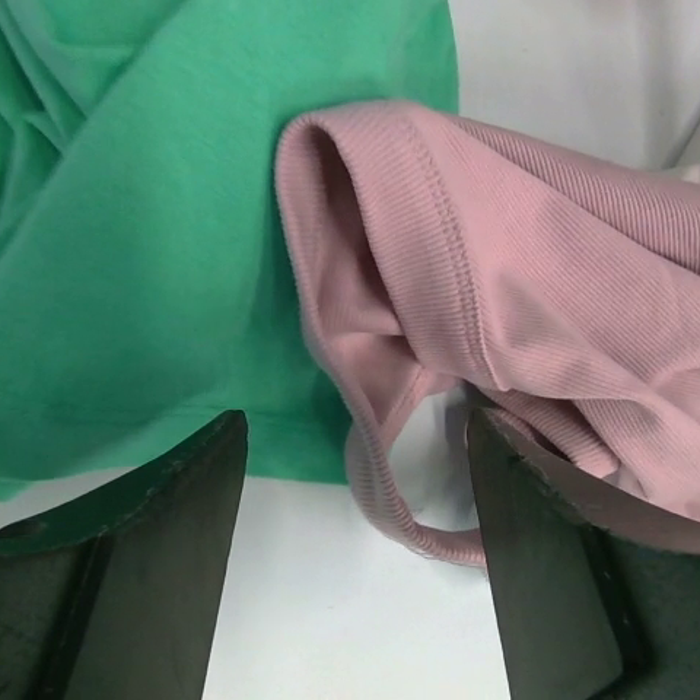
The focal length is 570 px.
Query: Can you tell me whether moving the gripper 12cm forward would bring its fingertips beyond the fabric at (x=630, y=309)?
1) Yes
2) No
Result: 1)
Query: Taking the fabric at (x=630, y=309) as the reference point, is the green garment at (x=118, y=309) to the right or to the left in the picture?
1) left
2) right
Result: 1)
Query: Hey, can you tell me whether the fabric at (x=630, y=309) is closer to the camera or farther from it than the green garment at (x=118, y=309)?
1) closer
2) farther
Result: 2)
